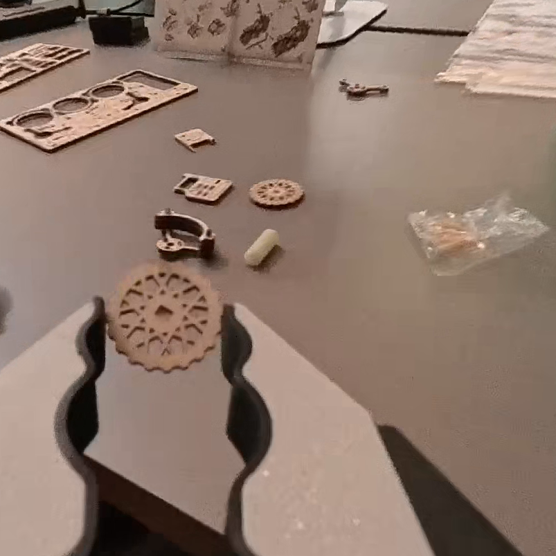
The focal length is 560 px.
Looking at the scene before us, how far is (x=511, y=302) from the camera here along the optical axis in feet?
0.95

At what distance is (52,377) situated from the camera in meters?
0.10

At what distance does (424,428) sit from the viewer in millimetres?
225

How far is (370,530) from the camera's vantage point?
0.07m

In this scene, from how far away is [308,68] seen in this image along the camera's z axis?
577 mm

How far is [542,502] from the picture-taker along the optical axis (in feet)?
0.66

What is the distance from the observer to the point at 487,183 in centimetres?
39.0
